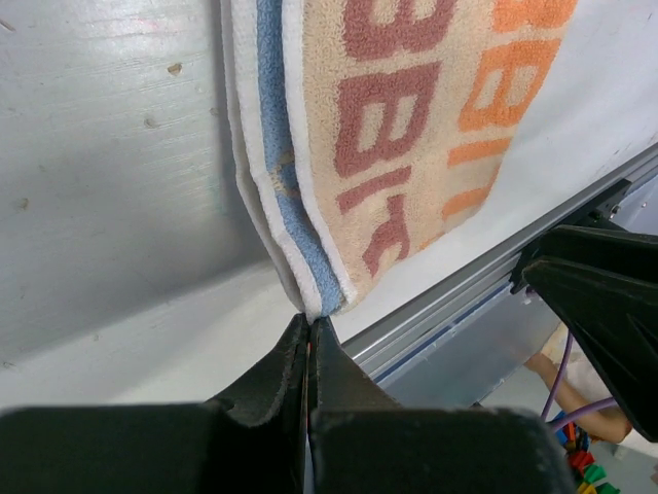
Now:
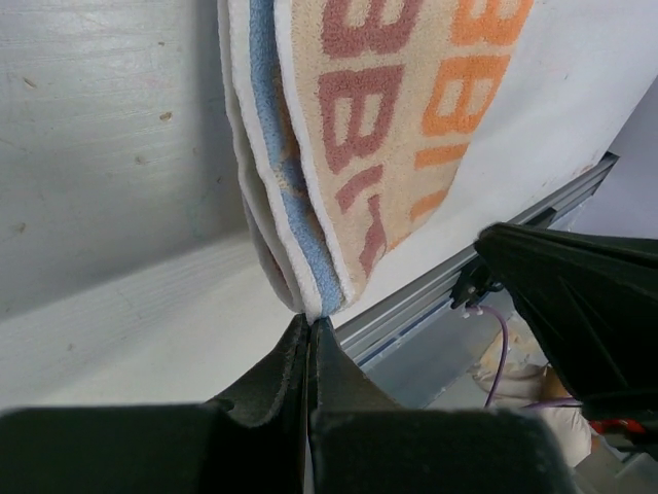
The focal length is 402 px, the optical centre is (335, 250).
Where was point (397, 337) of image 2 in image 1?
[452, 325]
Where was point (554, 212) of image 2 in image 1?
[628, 184]
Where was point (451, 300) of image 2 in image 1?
[511, 284]
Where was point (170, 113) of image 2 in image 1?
[179, 65]
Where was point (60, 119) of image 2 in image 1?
[49, 73]
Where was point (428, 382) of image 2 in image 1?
[485, 373]
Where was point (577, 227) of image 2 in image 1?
[653, 205]
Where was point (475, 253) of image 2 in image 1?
[536, 233]
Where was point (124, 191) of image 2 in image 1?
[136, 161]
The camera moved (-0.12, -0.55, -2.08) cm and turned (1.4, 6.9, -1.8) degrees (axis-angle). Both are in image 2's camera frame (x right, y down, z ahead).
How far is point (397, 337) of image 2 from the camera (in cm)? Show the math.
Same point in image 1: (452, 325)
Lens distortion: small
Without the rotation = (452, 325) rotated by (-1.4, -6.9, 1.8) degrees = (399, 336)
Disparity in x = 399 - 397 = 2 px, too small to triangulate
Depth by eye: about 40.4 cm
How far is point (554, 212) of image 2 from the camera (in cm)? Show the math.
Same point in image 1: (628, 184)
Lens distortion: small
Without the rotation = (628, 184) rotated by (-1.4, -6.9, 1.8) degrees = (560, 206)
Disparity in x = 560 - 554 = 6 px, too small to triangulate
Depth by eye: about 51.7 cm
